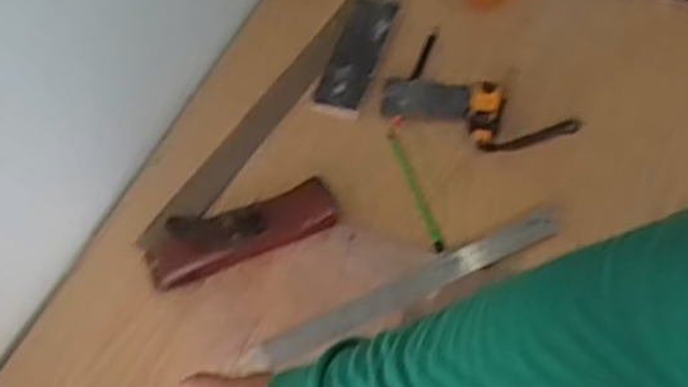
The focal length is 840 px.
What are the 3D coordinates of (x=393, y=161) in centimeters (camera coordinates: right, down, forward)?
(5.5, -3.6, 92.4)

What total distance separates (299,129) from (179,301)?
0.744 ft

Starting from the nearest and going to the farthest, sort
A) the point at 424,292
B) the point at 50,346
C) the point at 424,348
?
the point at 424,348
the point at 424,292
the point at 50,346

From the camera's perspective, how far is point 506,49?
992mm

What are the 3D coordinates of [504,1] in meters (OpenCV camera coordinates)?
(0.189, -0.227, 0.987)

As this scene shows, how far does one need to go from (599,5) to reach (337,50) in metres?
0.316

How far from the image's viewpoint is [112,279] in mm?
915

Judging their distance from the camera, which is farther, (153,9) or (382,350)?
(153,9)

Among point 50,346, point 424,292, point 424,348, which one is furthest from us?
point 50,346

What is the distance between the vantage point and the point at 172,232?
2.692ft

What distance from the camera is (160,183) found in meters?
0.953

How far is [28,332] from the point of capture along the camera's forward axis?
0.892m

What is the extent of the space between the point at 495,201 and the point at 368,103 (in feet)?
0.599

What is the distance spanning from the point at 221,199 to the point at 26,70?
9.51 inches

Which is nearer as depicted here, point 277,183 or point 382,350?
point 382,350

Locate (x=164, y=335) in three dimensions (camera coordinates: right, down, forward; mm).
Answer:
(-181, 144, 873)

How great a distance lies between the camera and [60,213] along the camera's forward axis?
926 mm

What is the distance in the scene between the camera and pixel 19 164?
0.923 m

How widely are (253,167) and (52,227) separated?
0.219 m

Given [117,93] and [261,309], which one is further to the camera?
[117,93]

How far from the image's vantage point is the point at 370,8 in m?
1.005

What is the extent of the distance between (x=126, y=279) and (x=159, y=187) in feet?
0.352

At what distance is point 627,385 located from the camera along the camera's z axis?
13.45 inches
